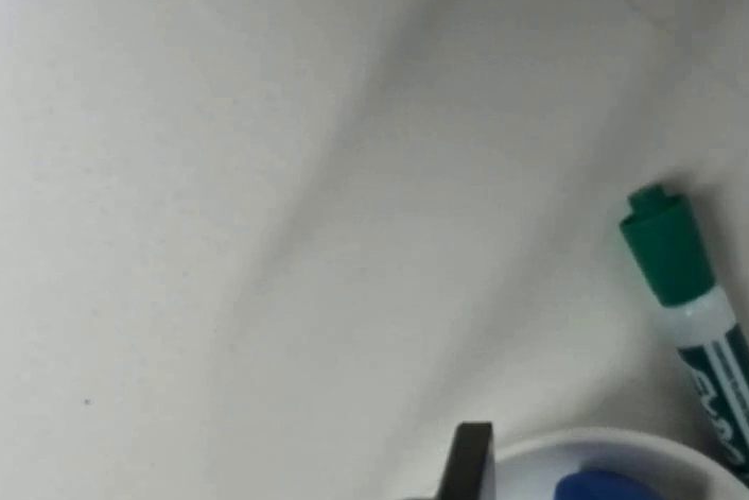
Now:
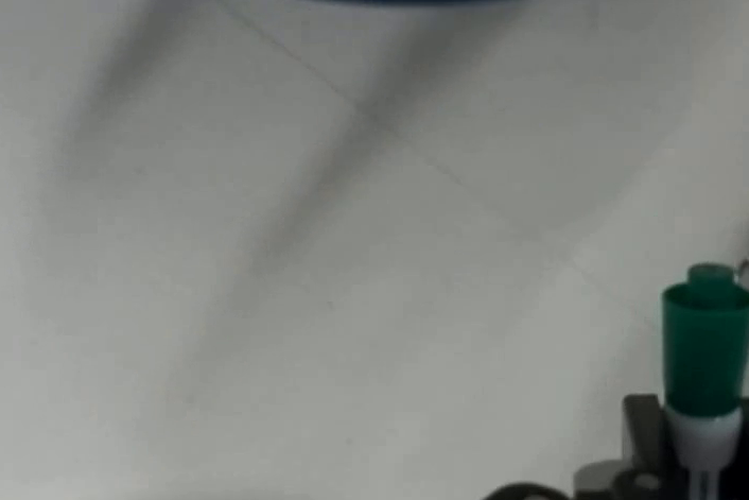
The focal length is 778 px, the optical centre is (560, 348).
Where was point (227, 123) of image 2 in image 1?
[542, 49]
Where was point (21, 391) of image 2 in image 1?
[346, 321]
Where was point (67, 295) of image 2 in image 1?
[394, 223]
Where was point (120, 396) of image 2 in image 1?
[428, 327]
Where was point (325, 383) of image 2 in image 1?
[611, 314]
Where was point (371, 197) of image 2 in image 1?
[663, 116]
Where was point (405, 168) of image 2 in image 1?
[696, 85]
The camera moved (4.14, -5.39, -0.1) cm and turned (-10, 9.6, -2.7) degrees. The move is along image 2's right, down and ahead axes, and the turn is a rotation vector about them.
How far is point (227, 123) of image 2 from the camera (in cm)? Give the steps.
In image 1: (542, 49)
Lens distortion: small
Corrected for the turn = (542, 49) rotated by (10, -9.6, 2.7) degrees = (421, -131)
Parallax in y = -131 - 123 = -254 px
Pixels from centre = -131 - 348 = -479 px
Depth = (focal length × move down - pixels from centre × move ahead) / parallax = (778 × (-5.39) - (-479) × (-0.1)) / (-254) = (-4193.42 - 47.9) / (-254) = -4241.32 / (-254) = 16.7 cm
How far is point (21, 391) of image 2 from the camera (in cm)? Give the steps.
In image 1: (346, 321)
Lens distortion: small
Corrected for the turn = (346, 321) rotated by (10, -9.6, 2.7) degrees = (195, 162)
Parallax in y = 162 - 391 = -229 px
Pixels from centre = 162 - 348 = -186 px
Depth = (focal length × move down - pixels from centre × move ahead) / parallax = (778 × (-5.39) - (-186) × (-0.1)) / (-229) = (-4193.42 - 18.6) / (-229) = -4212.02 / (-229) = 18.4 cm
